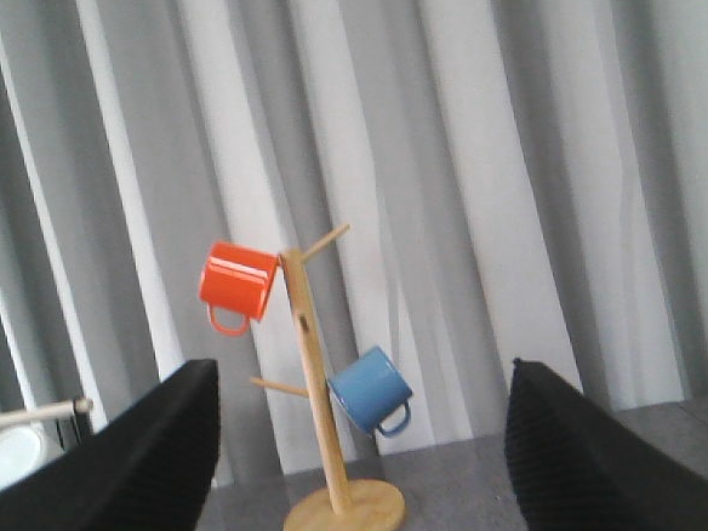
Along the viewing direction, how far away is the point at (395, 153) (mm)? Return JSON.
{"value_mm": 766}

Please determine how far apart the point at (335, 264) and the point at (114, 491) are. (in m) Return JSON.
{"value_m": 0.757}

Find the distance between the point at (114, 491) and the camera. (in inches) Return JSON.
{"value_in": 2.8}

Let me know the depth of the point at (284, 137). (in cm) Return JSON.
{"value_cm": 78.8}

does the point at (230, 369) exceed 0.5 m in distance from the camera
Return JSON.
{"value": true}

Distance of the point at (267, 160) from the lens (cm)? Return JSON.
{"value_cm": 76.1}

